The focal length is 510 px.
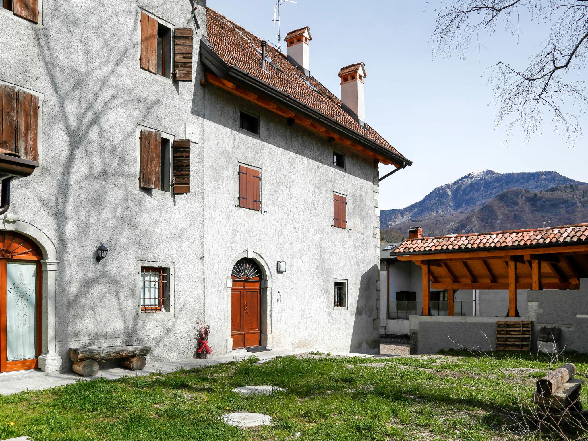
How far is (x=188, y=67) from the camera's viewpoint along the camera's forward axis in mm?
11344

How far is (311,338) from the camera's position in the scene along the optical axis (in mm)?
14969

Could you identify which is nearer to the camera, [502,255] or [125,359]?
[125,359]

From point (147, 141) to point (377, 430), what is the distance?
7.63 m

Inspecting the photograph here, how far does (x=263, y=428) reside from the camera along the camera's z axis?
5.49m

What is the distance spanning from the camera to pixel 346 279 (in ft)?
55.1

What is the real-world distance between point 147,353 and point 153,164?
152 inches

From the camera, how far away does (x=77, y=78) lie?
948cm

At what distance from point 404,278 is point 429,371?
19952 mm

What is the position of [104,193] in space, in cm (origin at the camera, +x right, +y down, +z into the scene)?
(-368, -53, 982)

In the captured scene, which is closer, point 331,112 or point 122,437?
point 122,437

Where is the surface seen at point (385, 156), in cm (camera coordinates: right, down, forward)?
(337, -237, 1870)

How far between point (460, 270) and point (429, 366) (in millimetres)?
7050

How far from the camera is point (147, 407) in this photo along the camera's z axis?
20.6 feet

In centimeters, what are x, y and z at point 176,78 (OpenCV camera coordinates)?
(-263, -316, 1130)

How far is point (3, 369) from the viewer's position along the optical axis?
827 centimetres

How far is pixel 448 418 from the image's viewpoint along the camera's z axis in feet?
19.1

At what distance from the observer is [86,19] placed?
9.63 meters

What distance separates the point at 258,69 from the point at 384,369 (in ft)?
29.1

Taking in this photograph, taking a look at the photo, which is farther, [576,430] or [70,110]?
[70,110]

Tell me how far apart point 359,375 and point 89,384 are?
437cm

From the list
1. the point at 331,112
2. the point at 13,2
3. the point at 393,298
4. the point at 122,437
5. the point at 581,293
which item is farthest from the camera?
the point at 393,298

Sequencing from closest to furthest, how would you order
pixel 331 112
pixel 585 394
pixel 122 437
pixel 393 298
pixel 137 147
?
pixel 122 437
pixel 585 394
pixel 137 147
pixel 331 112
pixel 393 298
